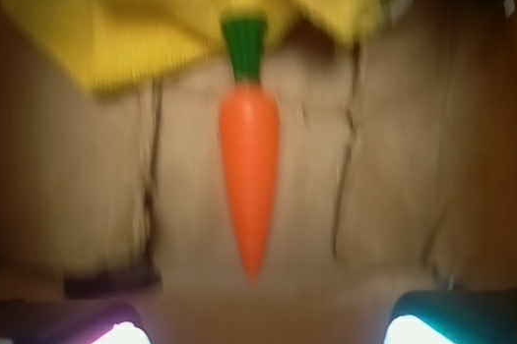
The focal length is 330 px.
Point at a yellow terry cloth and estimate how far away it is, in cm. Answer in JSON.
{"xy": [127, 36], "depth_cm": 14.8}
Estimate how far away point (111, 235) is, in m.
0.166
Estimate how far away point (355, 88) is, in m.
0.170
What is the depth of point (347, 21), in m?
0.119
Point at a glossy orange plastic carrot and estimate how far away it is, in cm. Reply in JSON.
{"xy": [249, 169], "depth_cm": 15.6}
